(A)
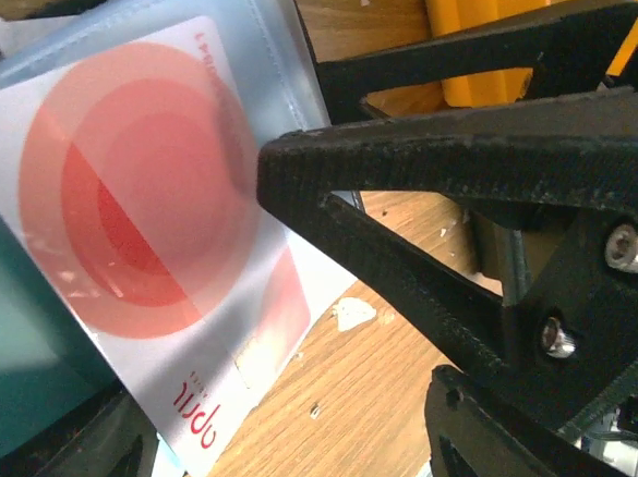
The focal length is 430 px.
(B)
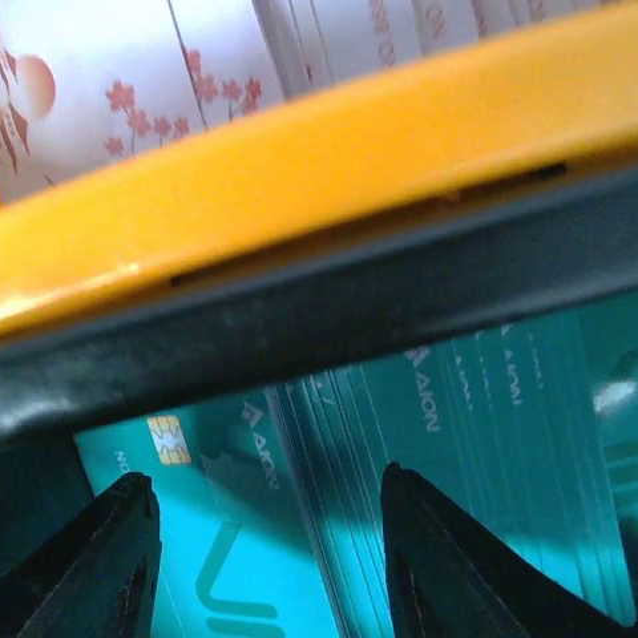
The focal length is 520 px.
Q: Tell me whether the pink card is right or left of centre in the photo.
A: Left.
